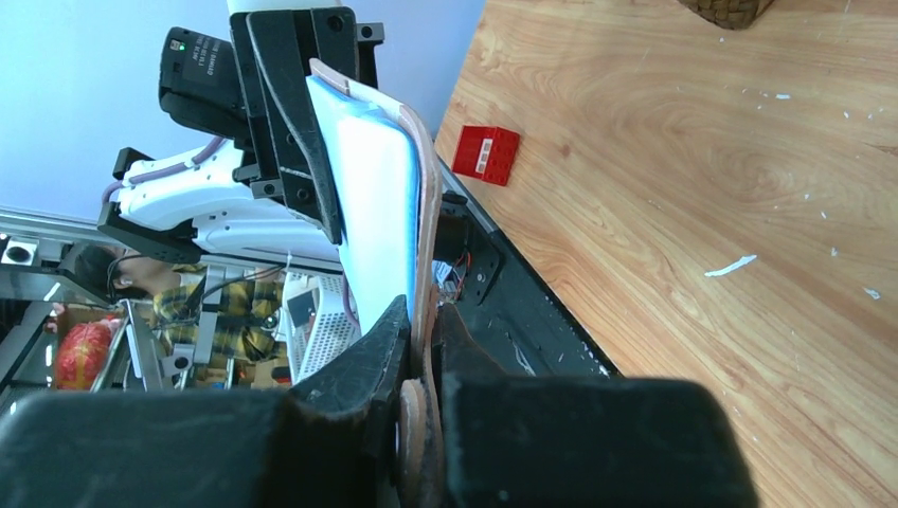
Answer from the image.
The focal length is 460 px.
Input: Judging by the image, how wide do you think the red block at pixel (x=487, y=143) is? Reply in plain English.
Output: 6.3 cm or so.
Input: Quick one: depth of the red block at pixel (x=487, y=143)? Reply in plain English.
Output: Looks like 54.0 cm.
